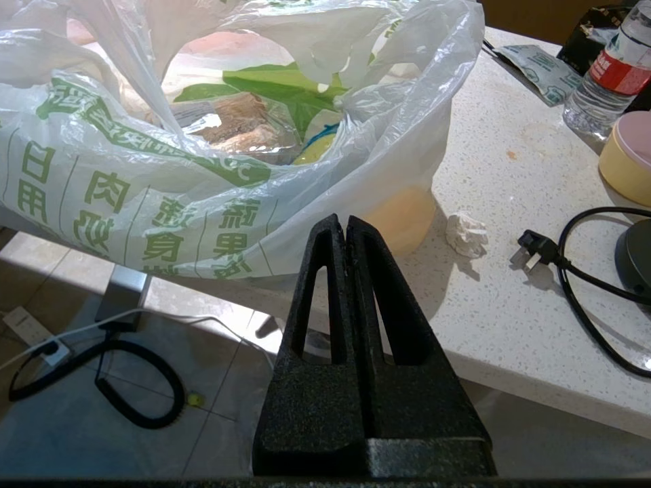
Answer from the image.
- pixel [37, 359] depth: 1113 millimeters
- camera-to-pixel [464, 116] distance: 592 millimeters
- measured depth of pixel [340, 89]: 443 millimeters
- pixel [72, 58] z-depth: 339 millimeters
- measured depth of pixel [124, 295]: 1264 millimeters
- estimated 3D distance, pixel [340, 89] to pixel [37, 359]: 1124 millimeters
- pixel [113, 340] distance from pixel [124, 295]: 146 millimeters
